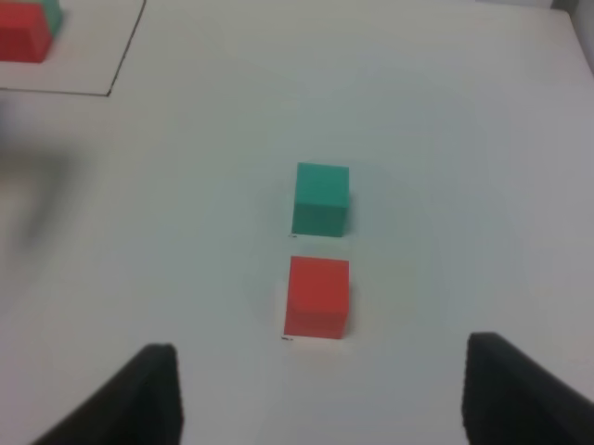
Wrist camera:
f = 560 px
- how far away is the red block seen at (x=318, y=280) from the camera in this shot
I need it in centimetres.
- approx. 37.2 cm
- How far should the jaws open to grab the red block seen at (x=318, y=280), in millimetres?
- approx. 40 mm
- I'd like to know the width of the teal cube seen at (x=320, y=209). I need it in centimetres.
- approx. 3.9 cm
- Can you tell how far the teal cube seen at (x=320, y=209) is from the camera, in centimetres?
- approx. 41.5 cm
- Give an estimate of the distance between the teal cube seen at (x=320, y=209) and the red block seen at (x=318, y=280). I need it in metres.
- approx. 0.065 m
